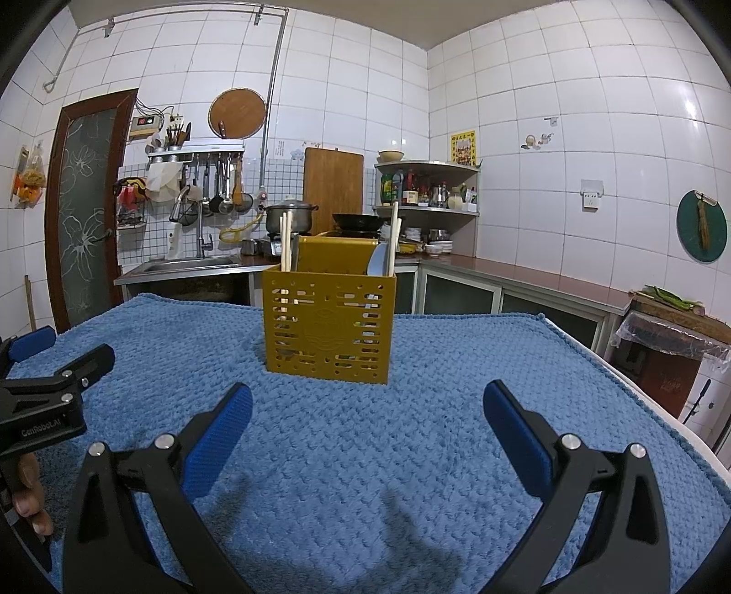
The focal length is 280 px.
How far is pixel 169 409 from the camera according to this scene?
22.8 centimetres

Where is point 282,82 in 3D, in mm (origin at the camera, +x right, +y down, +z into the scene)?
(-555, -1437, 1381)

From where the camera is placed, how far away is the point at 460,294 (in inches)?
52.67

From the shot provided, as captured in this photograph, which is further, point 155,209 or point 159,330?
point 155,209

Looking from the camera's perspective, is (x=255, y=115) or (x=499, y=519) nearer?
(x=499, y=519)

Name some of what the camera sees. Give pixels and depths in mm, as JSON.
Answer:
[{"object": "pale spoon", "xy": [378, 261], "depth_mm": 355}]

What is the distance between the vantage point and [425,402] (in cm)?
29.3

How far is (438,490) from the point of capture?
17.5 cm

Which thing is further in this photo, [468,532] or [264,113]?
[264,113]

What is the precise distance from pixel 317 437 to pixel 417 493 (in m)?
0.10

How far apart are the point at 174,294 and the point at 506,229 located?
1897 millimetres

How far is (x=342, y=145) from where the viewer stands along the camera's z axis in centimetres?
173.4

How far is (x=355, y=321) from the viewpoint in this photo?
1.022 feet

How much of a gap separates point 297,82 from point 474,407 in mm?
2041

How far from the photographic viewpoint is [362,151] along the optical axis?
5.974ft

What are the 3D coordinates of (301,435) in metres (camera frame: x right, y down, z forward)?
(-0.059, 0.123, 0.231)

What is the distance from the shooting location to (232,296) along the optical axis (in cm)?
118.1
